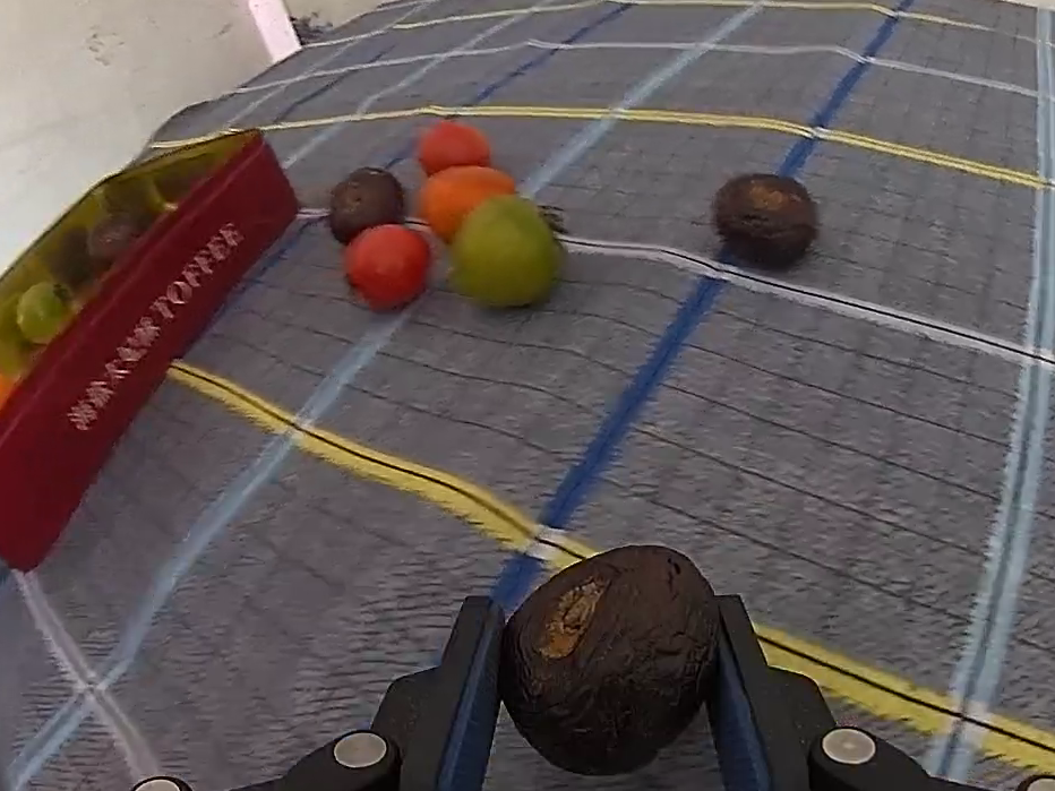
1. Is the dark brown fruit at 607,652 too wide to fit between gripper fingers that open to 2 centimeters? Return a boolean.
true
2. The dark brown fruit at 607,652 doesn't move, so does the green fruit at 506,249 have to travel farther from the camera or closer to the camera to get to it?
closer
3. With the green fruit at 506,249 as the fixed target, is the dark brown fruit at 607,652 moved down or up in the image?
up
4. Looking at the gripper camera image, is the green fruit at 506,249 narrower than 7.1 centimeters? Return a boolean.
true
